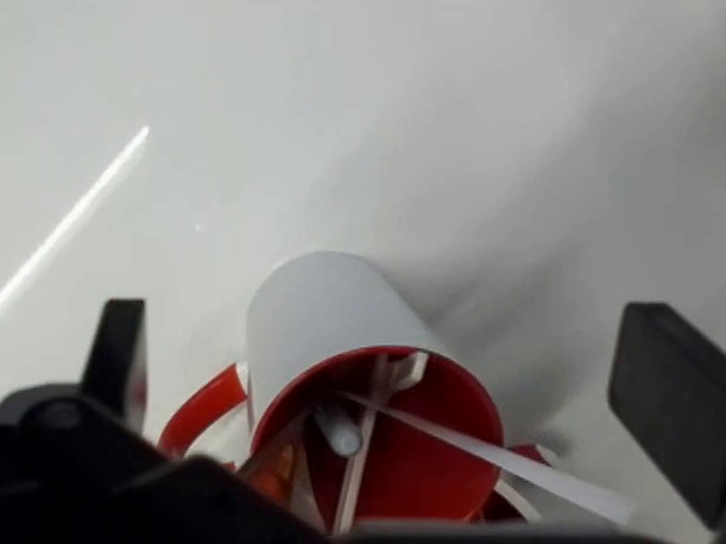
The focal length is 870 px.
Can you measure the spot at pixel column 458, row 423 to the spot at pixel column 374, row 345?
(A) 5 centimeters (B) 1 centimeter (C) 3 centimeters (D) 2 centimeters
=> (A) 5 centimeters
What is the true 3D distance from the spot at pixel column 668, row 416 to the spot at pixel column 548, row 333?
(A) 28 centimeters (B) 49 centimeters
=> (A) 28 centimeters
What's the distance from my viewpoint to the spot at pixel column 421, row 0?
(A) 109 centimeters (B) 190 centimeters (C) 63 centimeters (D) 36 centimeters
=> (D) 36 centimeters
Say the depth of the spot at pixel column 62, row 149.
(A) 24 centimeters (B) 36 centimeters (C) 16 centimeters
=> (B) 36 centimeters
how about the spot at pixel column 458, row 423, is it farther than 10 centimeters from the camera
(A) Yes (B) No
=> (A) Yes
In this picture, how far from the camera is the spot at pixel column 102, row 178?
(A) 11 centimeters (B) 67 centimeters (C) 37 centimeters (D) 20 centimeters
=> (C) 37 centimeters
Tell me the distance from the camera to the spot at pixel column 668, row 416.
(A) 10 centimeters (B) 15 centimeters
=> (B) 15 centimeters
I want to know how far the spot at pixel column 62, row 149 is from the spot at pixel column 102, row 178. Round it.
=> 2 centimeters
